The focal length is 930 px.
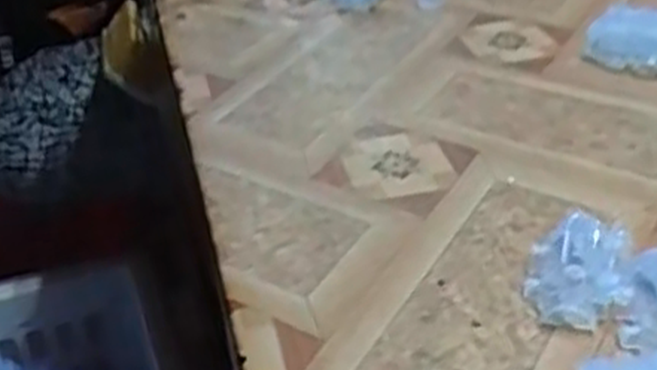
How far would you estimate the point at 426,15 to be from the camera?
647 mm

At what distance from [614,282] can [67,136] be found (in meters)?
0.564

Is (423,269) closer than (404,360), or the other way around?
(404,360)

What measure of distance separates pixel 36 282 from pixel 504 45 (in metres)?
0.487

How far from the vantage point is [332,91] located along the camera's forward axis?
0.574 metres

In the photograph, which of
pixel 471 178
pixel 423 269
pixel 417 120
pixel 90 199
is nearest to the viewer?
pixel 423 269

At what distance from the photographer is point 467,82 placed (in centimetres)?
57.3

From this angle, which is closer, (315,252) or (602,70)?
(315,252)

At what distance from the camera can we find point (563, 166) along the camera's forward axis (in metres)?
0.496

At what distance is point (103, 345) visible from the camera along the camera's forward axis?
3.004ft

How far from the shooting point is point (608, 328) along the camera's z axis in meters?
0.394

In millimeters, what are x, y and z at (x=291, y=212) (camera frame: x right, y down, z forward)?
(-19, 14, 468)

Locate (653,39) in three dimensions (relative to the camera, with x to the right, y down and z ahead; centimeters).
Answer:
(19.9, -8.9, 57.7)

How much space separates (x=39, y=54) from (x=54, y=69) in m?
0.017

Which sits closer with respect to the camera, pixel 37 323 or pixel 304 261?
pixel 304 261

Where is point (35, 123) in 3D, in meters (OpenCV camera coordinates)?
(-0.258, -0.054, 0.813)

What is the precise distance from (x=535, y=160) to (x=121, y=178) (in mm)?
433

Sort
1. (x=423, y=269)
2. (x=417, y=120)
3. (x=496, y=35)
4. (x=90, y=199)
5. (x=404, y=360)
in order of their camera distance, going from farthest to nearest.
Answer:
(x=90, y=199)
(x=496, y=35)
(x=417, y=120)
(x=423, y=269)
(x=404, y=360)

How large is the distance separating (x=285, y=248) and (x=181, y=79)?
6.82 inches

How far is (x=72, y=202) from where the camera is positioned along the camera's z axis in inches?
34.10

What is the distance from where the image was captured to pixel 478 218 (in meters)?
0.461

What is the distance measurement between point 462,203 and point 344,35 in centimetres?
21.0

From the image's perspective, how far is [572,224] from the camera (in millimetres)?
447
